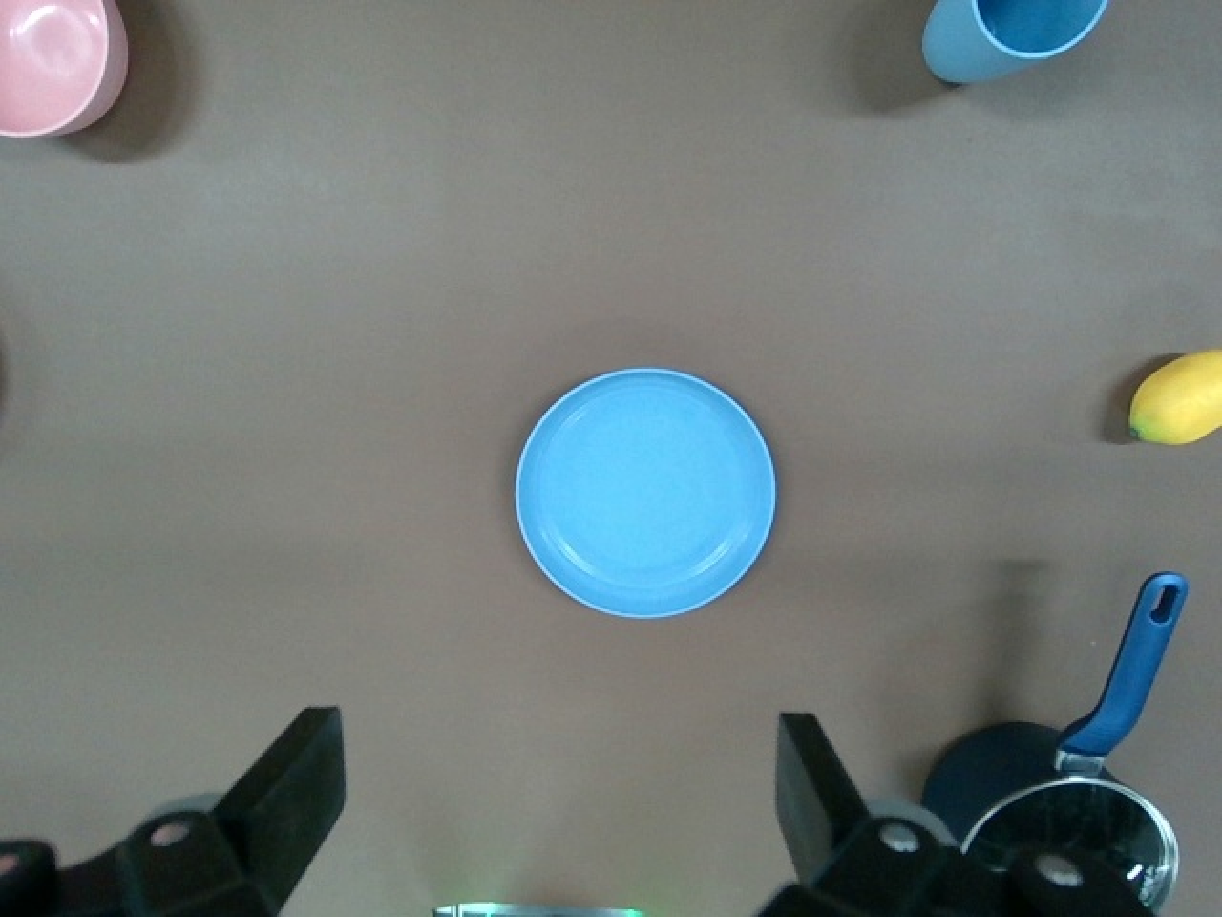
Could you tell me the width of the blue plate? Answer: Roughly 0.199 m.
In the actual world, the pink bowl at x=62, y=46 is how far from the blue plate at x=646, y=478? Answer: Roughly 0.517 m.
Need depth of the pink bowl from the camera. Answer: 0.516 m.
